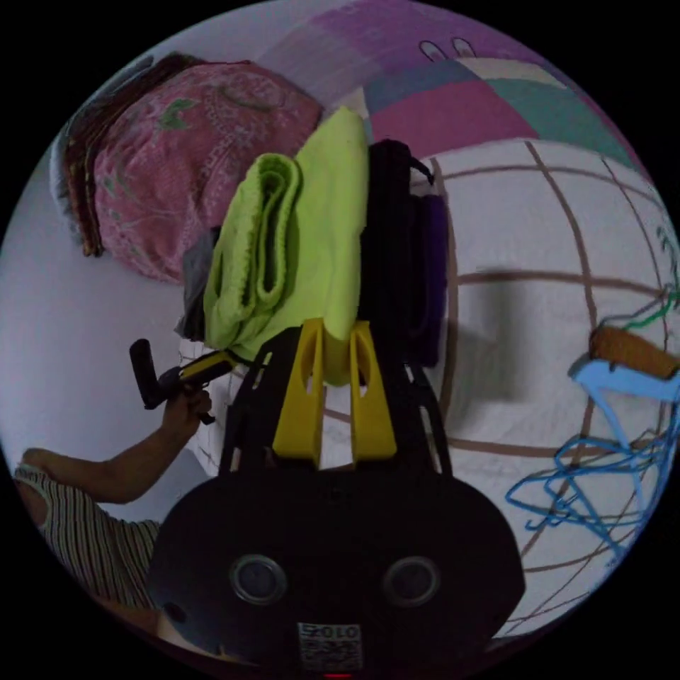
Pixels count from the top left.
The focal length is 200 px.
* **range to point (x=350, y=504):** 0.043 metres
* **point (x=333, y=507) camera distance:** 0.042 metres
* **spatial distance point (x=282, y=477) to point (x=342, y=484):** 0.017 metres
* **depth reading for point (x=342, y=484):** 0.046 metres
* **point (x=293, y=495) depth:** 0.044 metres
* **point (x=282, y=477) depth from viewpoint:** 0.048 metres
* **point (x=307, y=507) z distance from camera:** 0.042 metres
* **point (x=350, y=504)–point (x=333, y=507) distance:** 0.005 metres
